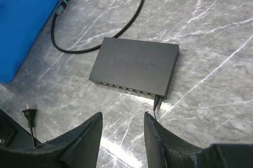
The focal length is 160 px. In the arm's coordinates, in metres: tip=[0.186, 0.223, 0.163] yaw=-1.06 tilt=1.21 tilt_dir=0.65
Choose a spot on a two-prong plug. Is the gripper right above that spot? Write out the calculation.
Two-prong plug: at (30, 116)
Where the gripper would land: (156, 132)
Error right in the picture: about -0.282 m
Error up in the picture: about 0.041 m
Picture right, in the arm's axes = (cos(yaw), sin(yaw)) = (cos(-1.06), sin(-1.06)) = (0.489, -0.872)
Picture up, in the arm's axes = (-sin(yaw), cos(yaw)) = (0.872, 0.489)
Move = error right * picture right + error up * picture up = -0.282 * (0.489, -0.872) + 0.041 * (0.872, 0.489) = (-0.102, 0.266) m
Goal = tip + move = (0.186, 0.223) + (-0.102, 0.266) = (0.084, 0.489) m
Distance to move = sqrt((-0.102)^2 + 0.266^2) = 0.285 m
Lined up (within 0.02 m)? 0.285 >= 0.02, so no
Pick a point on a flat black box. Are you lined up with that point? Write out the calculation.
Flat black box: at (135, 64)
Where the gripper would land: (156, 132)
Error right in the picture: about -0.028 m
Error up in the picture: about 0.124 m
Picture right, in the arm's axes = (cos(yaw), sin(yaw)) = (cos(-1.06), sin(-1.06)) = (0.489, -0.872)
Picture up, in the arm's axes = (-sin(yaw), cos(yaw)) = (0.872, 0.489)
Move = error right * picture right + error up * picture up = -0.028 * (0.489, -0.872) + 0.124 * (0.872, 0.489) = (0.094, 0.085) m
Goal = tip + move = (0.186, 0.223) + (0.094, 0.085) = (0.280, 0.308) m
Distance to move = sqrt(0.094^2 + 0.085^2) = 0.127 m
Lined up (within 0.02 m)? 0.127 >= 0.02, so no
